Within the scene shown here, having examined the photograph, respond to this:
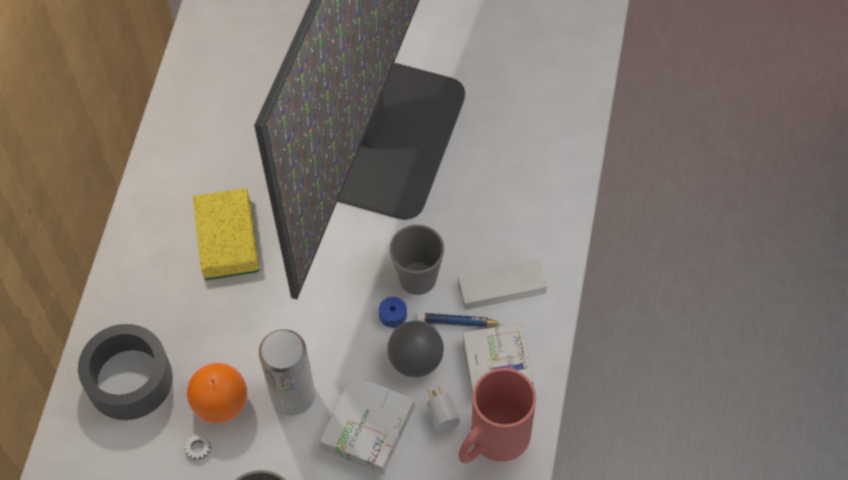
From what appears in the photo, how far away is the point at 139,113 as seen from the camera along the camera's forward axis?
2.507 metres

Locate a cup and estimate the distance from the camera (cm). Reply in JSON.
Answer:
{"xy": [417, 257], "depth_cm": 180.1}

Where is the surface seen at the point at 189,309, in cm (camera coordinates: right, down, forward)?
(-28.5, 8.4, 178.8)

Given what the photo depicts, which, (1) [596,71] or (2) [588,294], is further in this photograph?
(2) [588,294]

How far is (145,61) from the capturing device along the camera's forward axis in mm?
2492

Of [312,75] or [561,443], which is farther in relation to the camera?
[561,443]

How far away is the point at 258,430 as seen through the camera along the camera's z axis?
171.3 centimetres

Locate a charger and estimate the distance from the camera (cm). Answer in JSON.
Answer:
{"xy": [442, 411], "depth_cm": 168.2}

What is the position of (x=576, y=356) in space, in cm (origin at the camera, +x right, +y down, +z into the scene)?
(25.4, 19.4, 245.0)

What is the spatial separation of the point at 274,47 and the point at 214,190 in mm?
230

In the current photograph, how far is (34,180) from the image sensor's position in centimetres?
208.2

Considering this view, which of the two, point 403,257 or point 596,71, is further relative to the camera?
point 596,71

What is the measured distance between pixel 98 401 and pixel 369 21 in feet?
1.744

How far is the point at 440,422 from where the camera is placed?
5.509 ft

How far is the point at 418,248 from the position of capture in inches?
70.27

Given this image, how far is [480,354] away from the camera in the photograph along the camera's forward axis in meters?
1.724

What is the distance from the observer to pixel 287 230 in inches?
60.97

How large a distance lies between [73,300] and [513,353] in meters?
0.896

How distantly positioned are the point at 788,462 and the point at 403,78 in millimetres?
938
